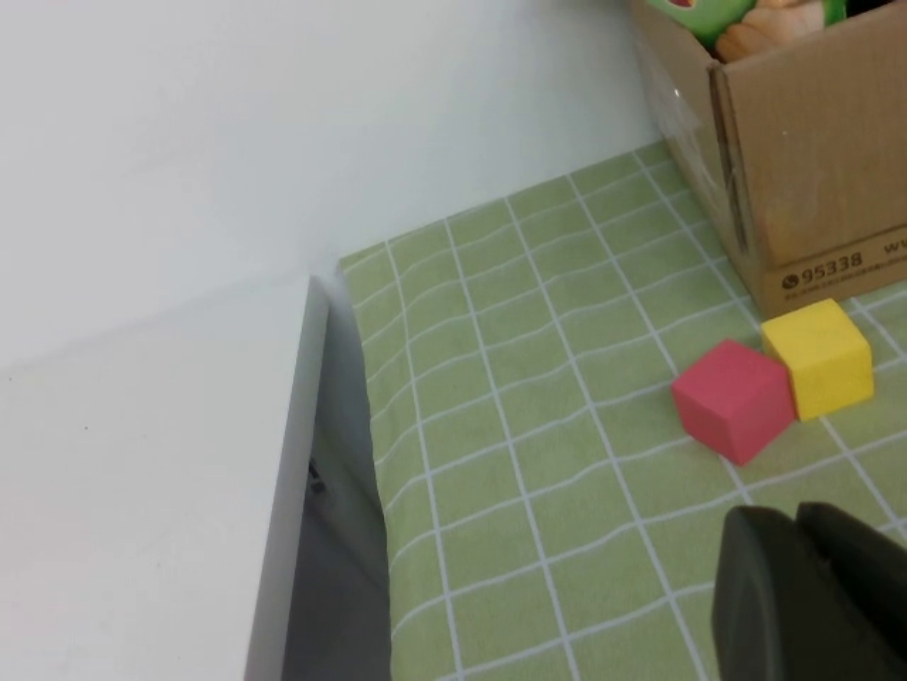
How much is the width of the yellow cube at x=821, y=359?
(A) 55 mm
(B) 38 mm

B

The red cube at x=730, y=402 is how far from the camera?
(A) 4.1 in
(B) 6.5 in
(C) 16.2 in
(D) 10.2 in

C

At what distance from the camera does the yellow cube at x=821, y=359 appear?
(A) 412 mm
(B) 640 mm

A

